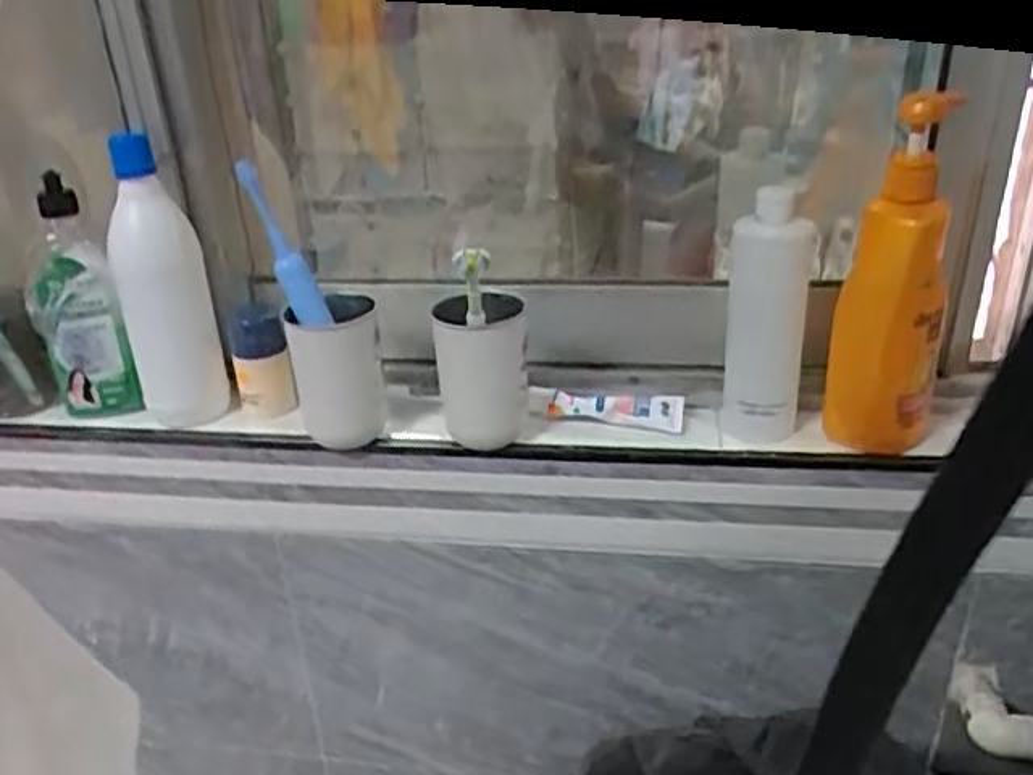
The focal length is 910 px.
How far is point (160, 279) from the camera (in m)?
0.781
